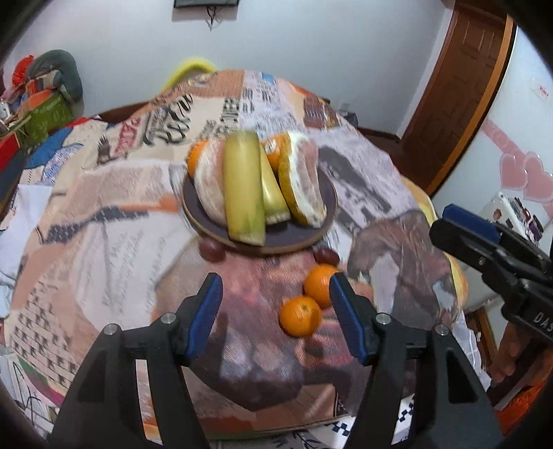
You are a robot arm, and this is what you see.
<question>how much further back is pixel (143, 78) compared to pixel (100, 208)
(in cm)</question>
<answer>Approx. 76.6 centimetres</answer>
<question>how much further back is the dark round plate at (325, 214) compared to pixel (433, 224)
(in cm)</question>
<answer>Approx. 14.3 centimetres</answer>
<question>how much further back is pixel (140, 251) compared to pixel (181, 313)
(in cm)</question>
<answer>Approx. 9.9 centimetres</answer>
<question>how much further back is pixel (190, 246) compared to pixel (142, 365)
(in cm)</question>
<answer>Approx. 8.5 centimetres</answer>
